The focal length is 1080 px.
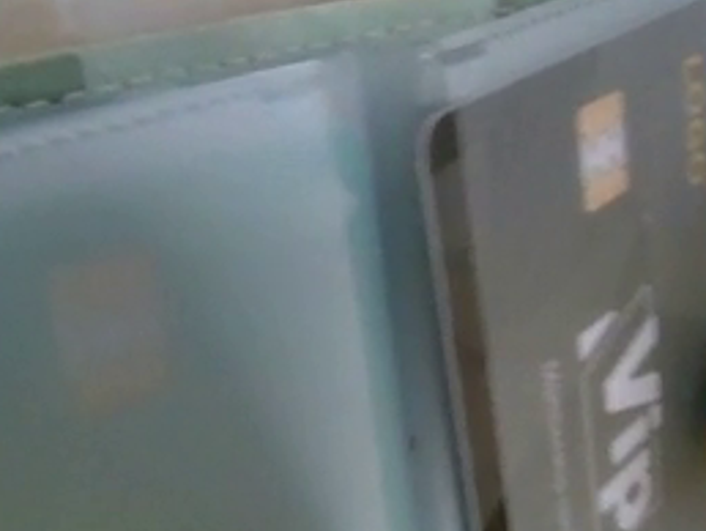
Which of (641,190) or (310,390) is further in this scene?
(641,190)

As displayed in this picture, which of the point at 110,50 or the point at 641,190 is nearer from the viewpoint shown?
the point at 110,50

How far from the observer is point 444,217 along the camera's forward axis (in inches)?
3.76

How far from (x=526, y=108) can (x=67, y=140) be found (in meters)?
0.045

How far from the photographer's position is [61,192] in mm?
74

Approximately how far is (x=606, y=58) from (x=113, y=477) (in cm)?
6.4

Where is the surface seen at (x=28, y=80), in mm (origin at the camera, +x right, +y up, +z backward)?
(-24, 13, -81)

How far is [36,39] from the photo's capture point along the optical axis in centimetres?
8.2

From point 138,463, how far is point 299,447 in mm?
15

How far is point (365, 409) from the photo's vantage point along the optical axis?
3.70 inches

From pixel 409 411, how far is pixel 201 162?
3.2 centimetres

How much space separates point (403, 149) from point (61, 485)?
0.039m

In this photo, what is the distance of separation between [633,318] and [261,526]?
0.052 meters

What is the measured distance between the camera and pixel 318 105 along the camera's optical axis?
8.7cm

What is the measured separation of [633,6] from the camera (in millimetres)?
113

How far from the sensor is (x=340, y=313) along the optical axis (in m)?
0.091

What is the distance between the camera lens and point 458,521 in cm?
10.4

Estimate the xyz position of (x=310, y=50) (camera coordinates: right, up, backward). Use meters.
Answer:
(-0.004, 0.018, -0.094)

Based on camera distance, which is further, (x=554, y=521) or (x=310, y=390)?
(x=554, y=521)

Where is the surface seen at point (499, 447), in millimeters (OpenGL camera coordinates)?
(14, -18, -104)

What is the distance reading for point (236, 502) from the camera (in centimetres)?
8.6
